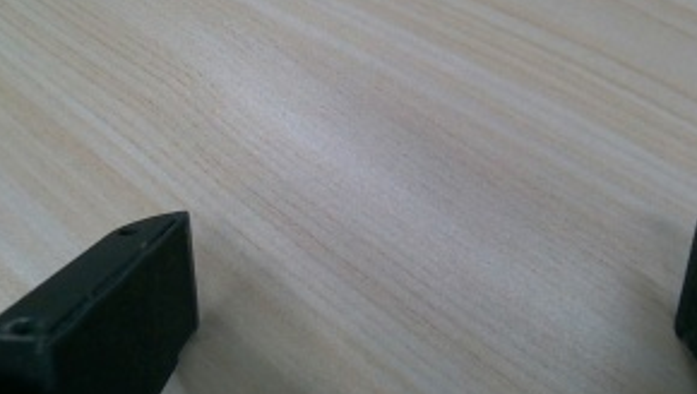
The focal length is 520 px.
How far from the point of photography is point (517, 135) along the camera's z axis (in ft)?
0.386

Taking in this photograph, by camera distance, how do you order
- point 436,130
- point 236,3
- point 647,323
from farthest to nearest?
point 236,3, point 436,130, point 647,323

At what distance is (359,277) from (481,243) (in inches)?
1.03

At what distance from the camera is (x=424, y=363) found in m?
0.097

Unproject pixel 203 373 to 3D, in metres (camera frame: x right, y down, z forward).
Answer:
(-0.027, 0.033, 0.100)

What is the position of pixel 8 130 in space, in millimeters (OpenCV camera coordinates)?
(-79, -15, 127)

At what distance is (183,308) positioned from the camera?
0.082m

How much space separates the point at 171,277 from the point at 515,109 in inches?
3.33

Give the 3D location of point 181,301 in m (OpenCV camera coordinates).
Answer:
(-0.025, 0.016, 0.081)

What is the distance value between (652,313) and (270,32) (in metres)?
0.109

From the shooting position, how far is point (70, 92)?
0.429 ft

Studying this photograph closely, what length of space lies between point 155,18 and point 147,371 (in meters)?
0.101

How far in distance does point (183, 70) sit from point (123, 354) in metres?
0.084

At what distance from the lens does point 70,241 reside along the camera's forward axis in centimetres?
11.3

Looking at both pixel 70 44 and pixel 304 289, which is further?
pixel 70 44

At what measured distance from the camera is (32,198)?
0.118m

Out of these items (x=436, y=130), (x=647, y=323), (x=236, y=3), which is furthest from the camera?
(x=236, y=3)

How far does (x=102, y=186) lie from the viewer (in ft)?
0.390

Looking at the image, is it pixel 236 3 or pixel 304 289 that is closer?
pixel 304 289

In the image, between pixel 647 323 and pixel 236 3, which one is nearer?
pixel 647 323

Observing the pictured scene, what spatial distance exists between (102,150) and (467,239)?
0.085 meters

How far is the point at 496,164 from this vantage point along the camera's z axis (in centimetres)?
11.5

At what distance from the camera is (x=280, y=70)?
130 millimetres
